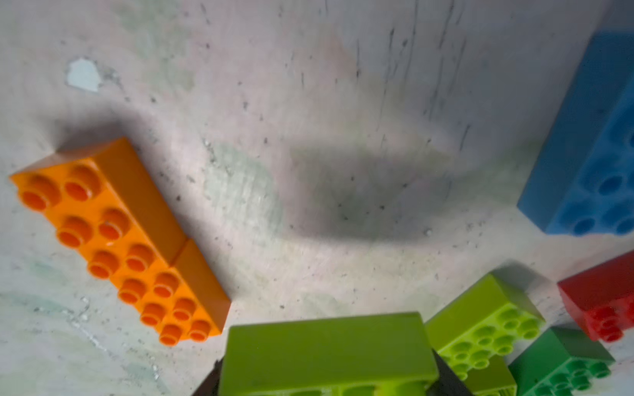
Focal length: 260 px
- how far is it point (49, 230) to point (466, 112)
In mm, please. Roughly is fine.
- 197 millimeters.
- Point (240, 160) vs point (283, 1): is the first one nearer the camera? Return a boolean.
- False
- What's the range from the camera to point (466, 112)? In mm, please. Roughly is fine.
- 99 millimeters.
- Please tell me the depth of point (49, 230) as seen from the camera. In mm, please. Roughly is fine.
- 130 millimeters.
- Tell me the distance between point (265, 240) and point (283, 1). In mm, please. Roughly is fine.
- 91 millimeters.
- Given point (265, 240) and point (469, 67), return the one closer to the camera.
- Point (469, 67).
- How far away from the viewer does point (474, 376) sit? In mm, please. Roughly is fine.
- 163 millimeters.
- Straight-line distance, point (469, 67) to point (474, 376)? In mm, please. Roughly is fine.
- 175 millimeters.
